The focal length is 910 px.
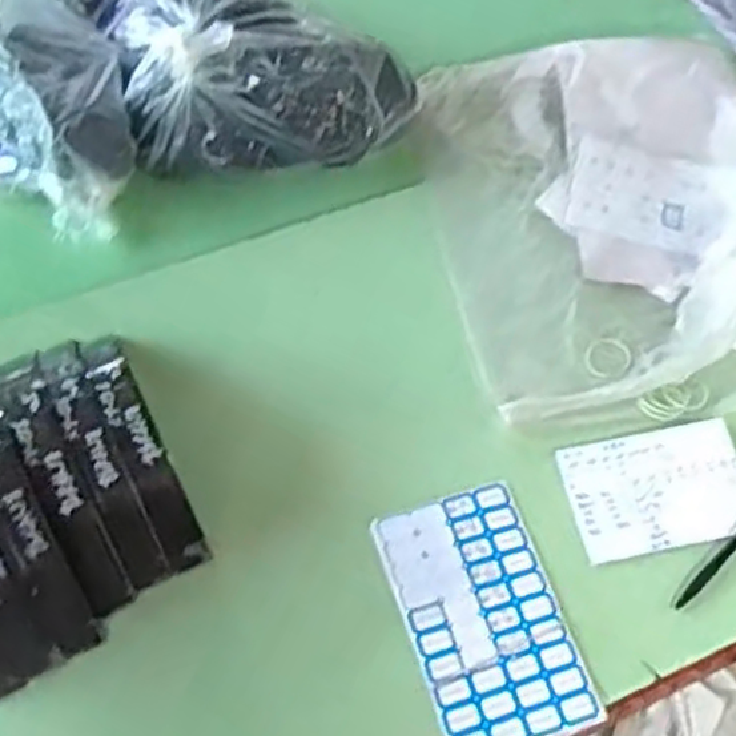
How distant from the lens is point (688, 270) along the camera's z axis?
0.888 meters

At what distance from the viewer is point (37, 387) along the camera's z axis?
2.325 feet

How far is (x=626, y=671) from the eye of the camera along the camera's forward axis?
720mm

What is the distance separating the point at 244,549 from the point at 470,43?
2.555ft

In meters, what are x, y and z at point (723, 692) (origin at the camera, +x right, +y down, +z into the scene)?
(0.323, 0.295, 0.840)

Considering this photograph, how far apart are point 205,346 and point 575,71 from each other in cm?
50.0

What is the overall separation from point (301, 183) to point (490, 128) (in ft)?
0.685

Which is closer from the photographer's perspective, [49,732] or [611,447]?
[49,732]

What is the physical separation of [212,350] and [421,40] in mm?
600

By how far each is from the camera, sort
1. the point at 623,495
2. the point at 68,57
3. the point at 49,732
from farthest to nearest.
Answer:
the point at 68,57 → the point at 623,495 → the point at 49,732

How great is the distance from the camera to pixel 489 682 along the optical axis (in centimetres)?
71.0

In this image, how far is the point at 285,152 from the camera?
89.9 centimetres

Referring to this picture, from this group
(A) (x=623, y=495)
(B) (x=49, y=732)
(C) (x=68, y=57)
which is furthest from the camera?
(C) (x=68, y=57)

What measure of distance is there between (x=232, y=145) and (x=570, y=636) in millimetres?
536

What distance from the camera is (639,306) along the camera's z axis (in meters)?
0.875

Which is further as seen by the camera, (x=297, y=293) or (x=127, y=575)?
(x=297, y=293)

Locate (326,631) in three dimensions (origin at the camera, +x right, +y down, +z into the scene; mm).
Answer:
(-33, 213, 751)

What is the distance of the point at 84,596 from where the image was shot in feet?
2.297

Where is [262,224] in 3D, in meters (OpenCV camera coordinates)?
(-0.107, -0.147, 0.923)

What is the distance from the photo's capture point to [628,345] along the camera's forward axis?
0.858m

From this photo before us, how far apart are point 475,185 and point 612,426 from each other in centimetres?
28.9

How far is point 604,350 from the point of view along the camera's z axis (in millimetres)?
854

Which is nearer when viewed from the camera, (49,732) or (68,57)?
(49,732)
